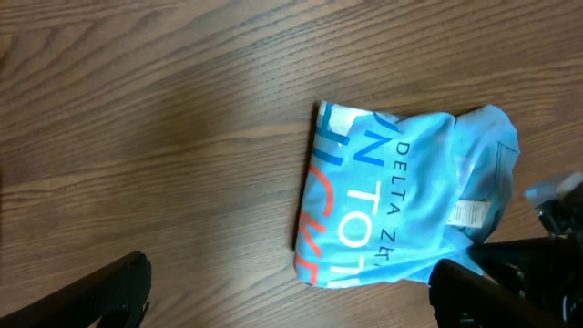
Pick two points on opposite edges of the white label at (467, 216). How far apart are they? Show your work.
Physical span ≈ 2.8 cm
Edges: (467, 226), (469, 200)
Span in the image = √((469 − 467)² + (226 − 200)²) = 26 px
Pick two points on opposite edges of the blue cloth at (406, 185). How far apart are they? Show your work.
Physical span ≈ 18.2 cm
Edges: (405, 278), (408, 118)
Span in the image = √((408 − 405)² + (278 − 118)²) = 160 px
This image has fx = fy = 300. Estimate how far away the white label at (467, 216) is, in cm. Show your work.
Distance from the camera = focal length × physical span ÷ span in the image = 300 × 2.8 ÷ 26 = 32.3 cm
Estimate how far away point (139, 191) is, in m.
0.294
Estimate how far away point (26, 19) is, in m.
0.243
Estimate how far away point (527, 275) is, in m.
0.250
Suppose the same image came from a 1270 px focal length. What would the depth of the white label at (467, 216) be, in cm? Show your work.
Distance from the camera = focal length × physical span ÷ span in the image = 1270 × 2.8 ÷ 26 = 136.8 cm
